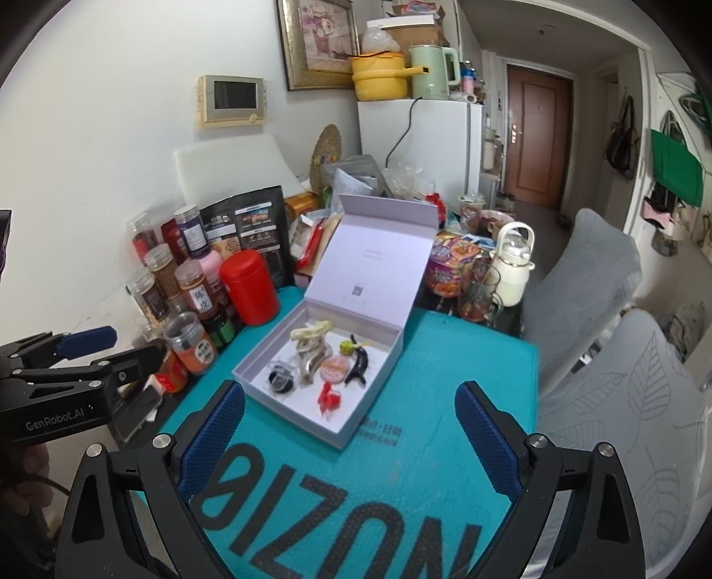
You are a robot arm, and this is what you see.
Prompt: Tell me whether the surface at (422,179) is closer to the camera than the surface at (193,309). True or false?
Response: false

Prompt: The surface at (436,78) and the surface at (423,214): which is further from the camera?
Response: It's the surface at (436,78).

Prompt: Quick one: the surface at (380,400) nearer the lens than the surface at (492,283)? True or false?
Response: true

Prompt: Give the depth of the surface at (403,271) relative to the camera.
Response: Around 515 mm.

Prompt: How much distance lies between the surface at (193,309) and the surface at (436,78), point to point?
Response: My estimate is 1122 mm.

